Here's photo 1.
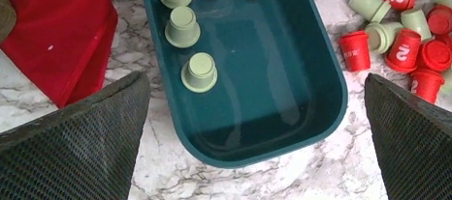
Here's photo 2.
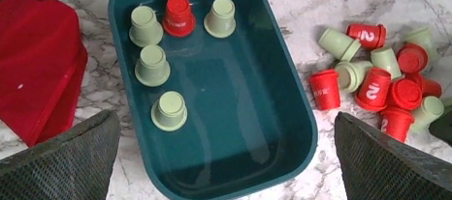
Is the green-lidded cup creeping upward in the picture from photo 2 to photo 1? Yes.
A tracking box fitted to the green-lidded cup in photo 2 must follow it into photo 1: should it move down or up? Up.
